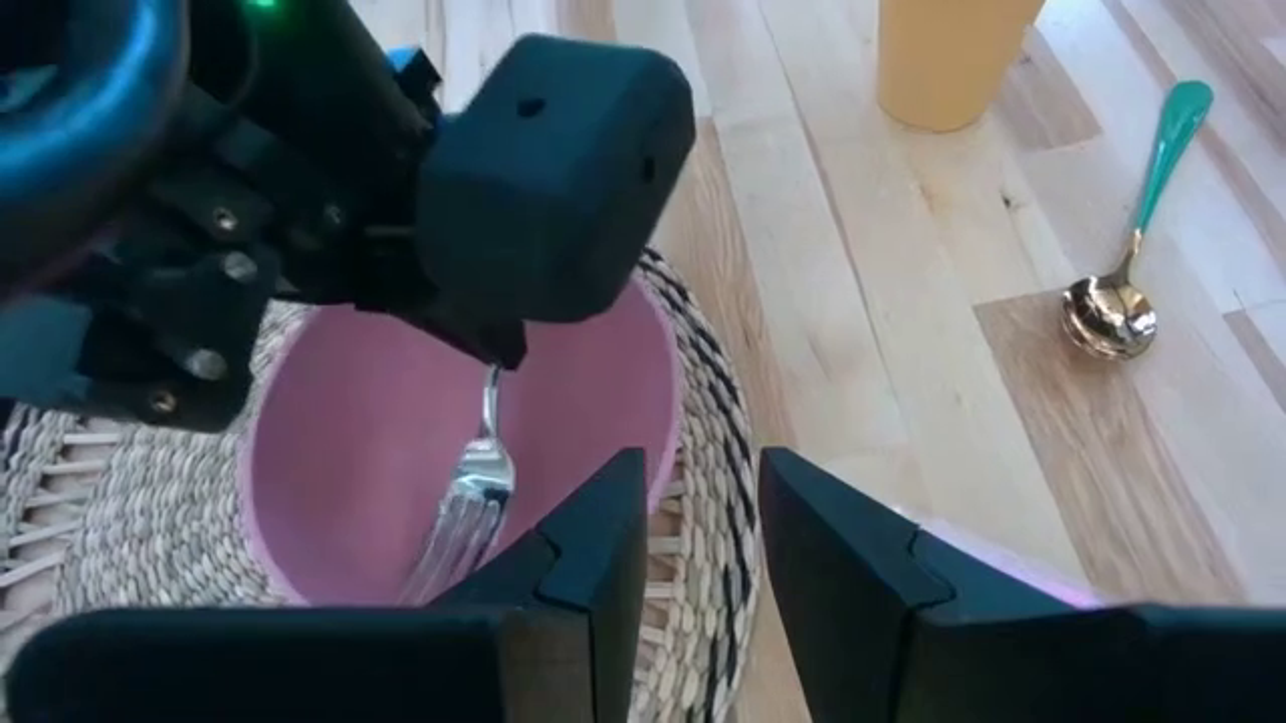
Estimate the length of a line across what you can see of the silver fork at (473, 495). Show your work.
Physical size ~ 2.5 cm
Edges: (451, 486), (505, 508)
Apparent size = sqrt((505 - 451)**2 + (508 - 486)**2) = 58 px
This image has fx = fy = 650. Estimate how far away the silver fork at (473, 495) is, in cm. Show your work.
Distance = focal length * physical size / apparent size = 650 * 2.5 / 58 = 28.0 cm
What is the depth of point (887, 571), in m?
0.07
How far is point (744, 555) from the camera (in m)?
0.25
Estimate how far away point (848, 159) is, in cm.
32.4
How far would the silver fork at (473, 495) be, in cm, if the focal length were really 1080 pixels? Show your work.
Distance = focal length * physical size / apparent size = 1080 * 2.5 / 58 = 46.6 cm
